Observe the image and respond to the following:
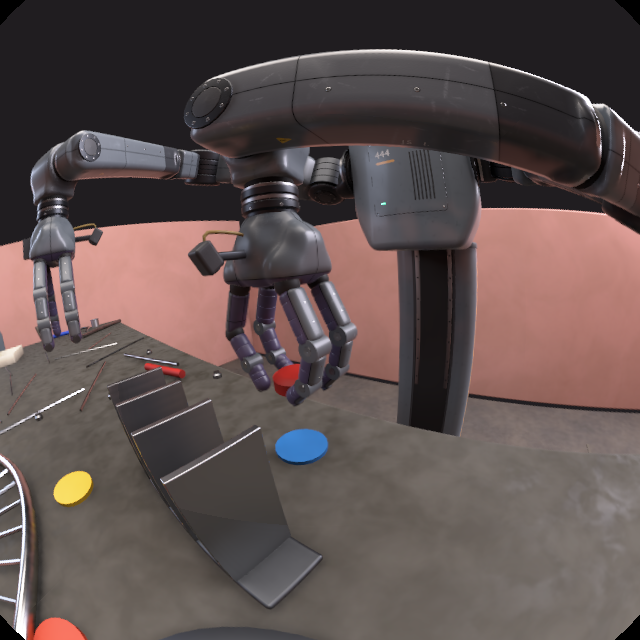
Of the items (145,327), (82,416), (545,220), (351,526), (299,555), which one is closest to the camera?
(299,555)

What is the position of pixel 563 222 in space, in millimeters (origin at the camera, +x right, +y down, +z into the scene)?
(1487, -595, 1029)

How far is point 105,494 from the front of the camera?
0.198 meters

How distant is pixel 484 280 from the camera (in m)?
1.456

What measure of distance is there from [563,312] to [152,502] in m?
1.989

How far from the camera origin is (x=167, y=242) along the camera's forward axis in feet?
6.863

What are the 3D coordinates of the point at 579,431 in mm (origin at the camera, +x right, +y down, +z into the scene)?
(1576, 677, 924)

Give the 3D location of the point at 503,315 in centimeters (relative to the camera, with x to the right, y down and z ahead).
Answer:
(119.6, -2.9, 142.1)

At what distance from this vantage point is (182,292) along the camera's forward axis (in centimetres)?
227.9

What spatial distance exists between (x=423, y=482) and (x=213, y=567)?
22.9 cm

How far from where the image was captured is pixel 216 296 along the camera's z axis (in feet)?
8.526

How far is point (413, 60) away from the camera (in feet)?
0.319

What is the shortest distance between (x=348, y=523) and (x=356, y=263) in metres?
1.934

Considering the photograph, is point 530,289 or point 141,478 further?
point 530,289

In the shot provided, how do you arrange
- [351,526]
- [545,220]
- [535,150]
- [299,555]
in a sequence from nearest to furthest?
[535,150], [299,555], [351,526], [545,220]

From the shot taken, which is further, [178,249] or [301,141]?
[178,249]

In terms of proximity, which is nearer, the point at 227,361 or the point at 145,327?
the point at 145,327

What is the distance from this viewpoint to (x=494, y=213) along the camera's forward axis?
1305mm

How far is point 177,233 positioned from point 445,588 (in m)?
2.724

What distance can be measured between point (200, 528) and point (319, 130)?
0.875ft

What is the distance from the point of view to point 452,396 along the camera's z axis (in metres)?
0.702

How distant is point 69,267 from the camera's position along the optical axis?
0.243m

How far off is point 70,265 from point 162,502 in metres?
0.336
